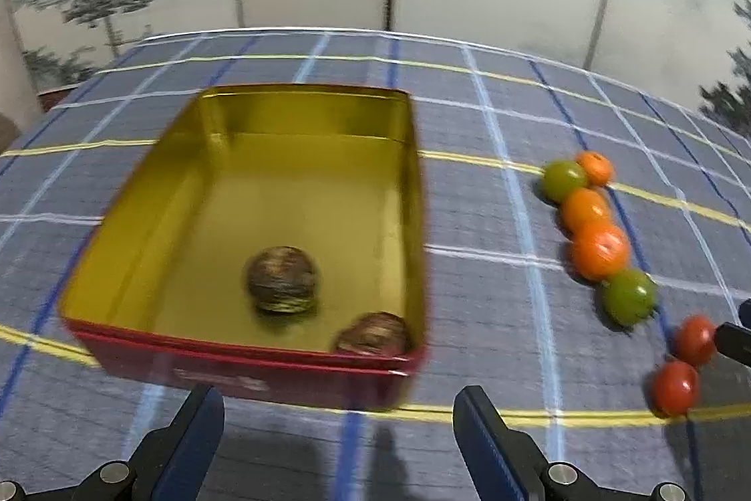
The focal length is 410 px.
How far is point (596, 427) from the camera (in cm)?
17.6
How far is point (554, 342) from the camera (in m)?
0.21
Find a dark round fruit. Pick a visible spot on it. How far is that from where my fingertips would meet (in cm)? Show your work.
Where the fingertips would meet: at (334, 388), depth ≈ 13.1 cm
Dark round fruit: at (280, 277), depth ≈ 20.9 cm
Ahead = object depth - fingertip depth = 20.9 - 13.1 = 7.8 cm
Right of the fingertips ≈ -2.7 cm
Down from the fingertips ≈ -3.7 cm
Distance = √(ahead² + right² + down²) = √(7.8² + (-2.7)² + (-3.7)²) = 9.0 cm
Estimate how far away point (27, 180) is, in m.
0.32
